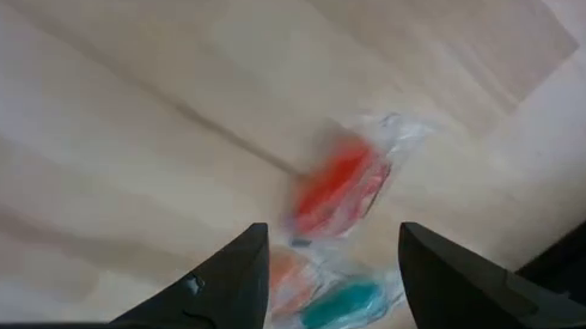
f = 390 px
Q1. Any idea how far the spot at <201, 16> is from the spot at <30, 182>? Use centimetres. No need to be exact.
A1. 9cm

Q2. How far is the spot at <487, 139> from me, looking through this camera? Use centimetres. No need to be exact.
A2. 15cm

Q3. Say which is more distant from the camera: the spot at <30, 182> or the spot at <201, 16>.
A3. the spot at <30, 182>

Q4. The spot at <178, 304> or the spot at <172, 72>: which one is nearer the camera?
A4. the spot at <178, 304>

